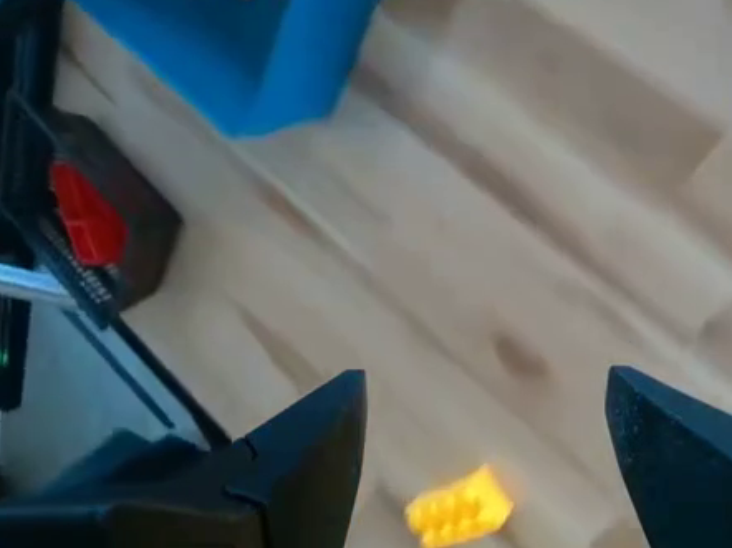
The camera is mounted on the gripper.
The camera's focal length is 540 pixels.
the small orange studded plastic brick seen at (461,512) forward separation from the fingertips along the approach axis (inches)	7
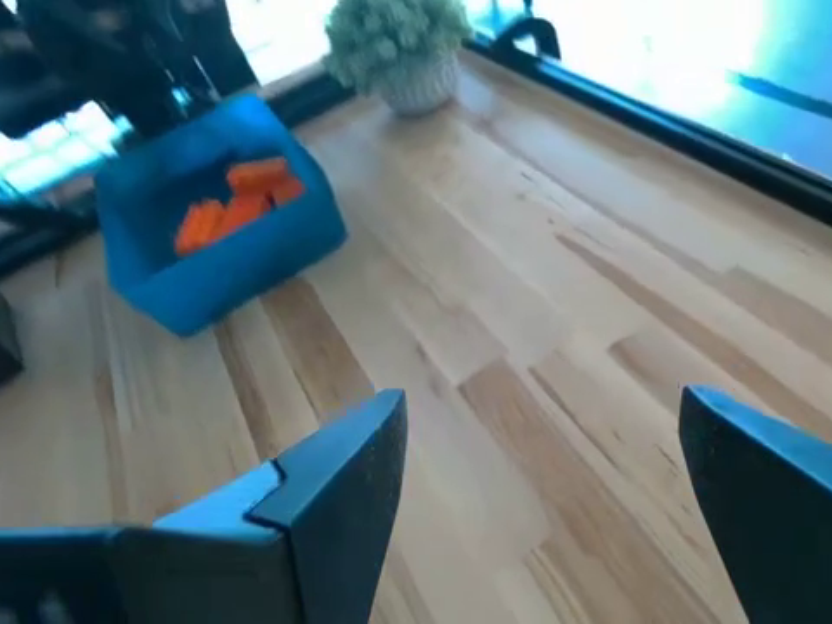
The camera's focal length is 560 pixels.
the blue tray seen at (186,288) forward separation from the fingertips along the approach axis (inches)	13
